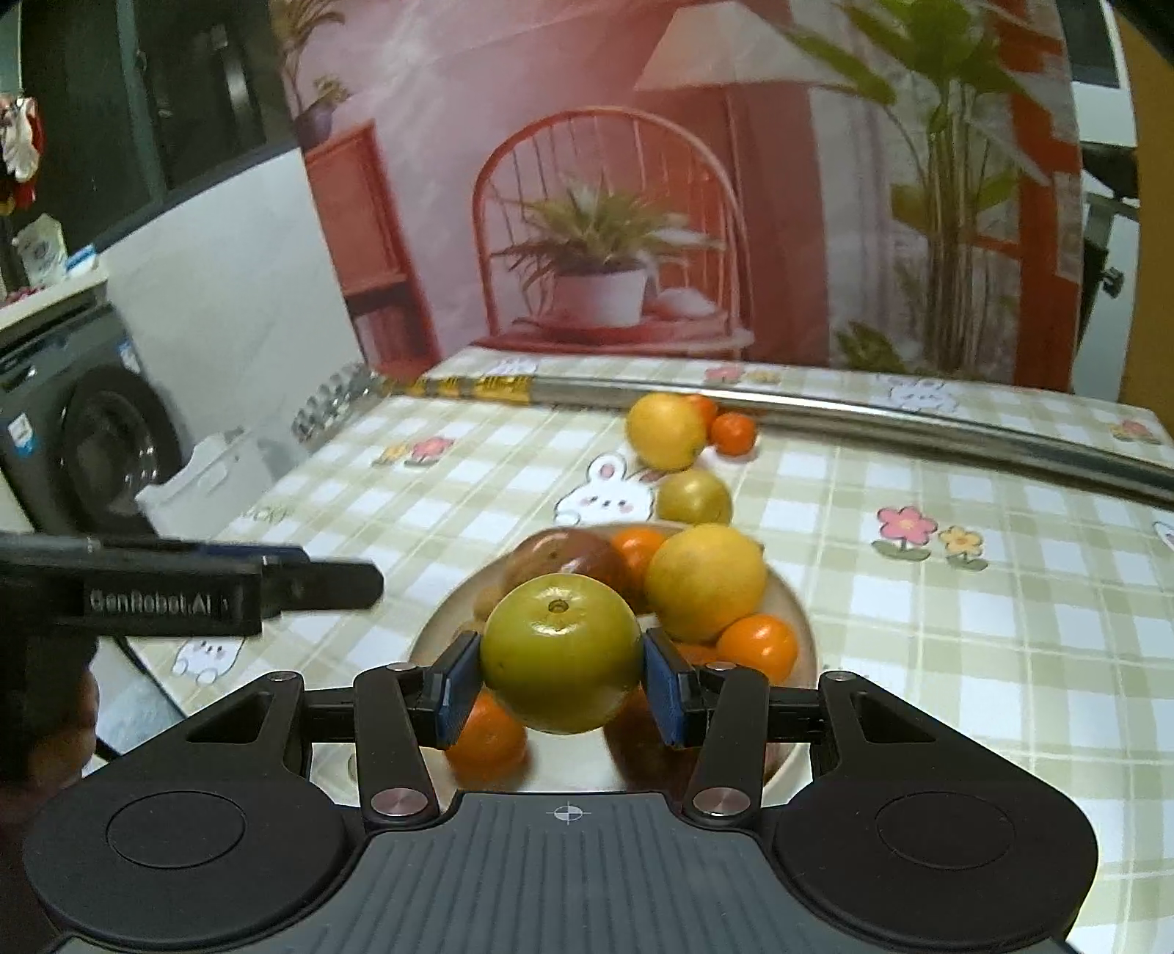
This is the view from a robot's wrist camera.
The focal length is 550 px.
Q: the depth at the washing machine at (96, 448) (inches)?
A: Depth: 42.4 inches.
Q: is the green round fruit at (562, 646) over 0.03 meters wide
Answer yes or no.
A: yes
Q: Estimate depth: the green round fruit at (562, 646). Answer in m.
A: Around 0.129 meters.
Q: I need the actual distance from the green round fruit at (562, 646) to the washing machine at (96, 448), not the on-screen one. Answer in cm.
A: That's roughly 159.6 centimeters.
